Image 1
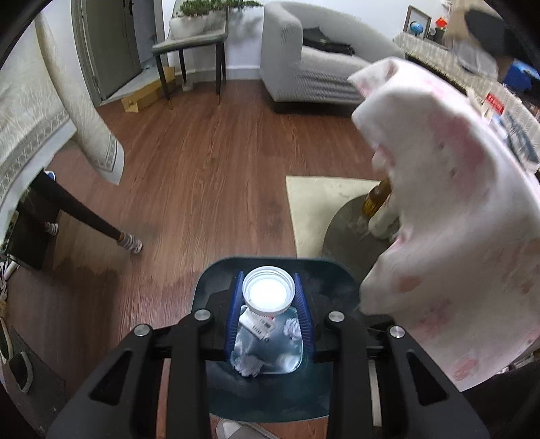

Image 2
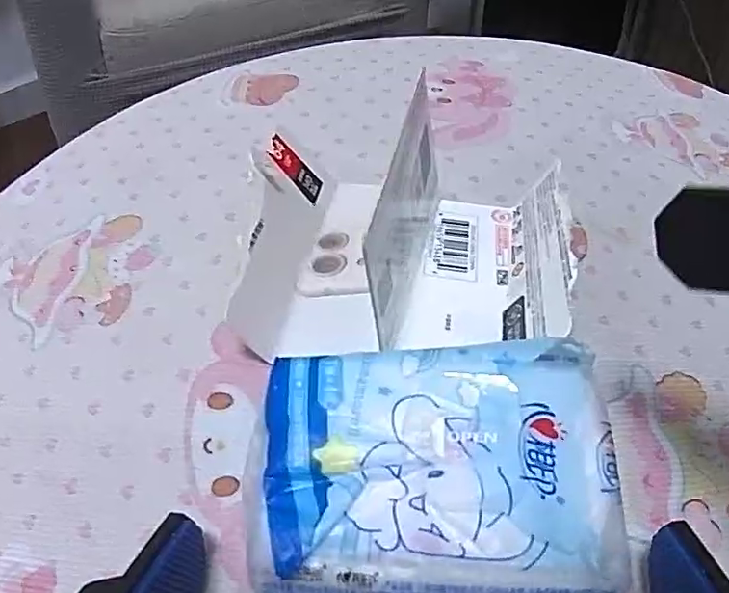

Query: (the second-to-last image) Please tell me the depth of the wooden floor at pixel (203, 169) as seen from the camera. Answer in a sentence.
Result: Measured from the camera, the wooden floor at pixel (203, 169) is 74.6 centimeters away.
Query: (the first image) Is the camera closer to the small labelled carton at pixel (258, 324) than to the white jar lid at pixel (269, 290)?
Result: no
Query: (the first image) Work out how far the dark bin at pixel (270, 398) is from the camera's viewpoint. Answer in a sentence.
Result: The camera's distance to the dark bin at pixel (270, 398) comes out to 34.5 centimeters.
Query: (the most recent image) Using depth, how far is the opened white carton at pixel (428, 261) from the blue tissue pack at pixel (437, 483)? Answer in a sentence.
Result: The straight-line distance between the opened white carton at pixel (428, 261) and the blue tissue pack at pixel (437, 483) is 8.1 centimeters.
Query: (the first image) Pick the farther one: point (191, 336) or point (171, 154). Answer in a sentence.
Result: Looking at point (191, 336) and point (171, 154), the one further back is point (171, 154).
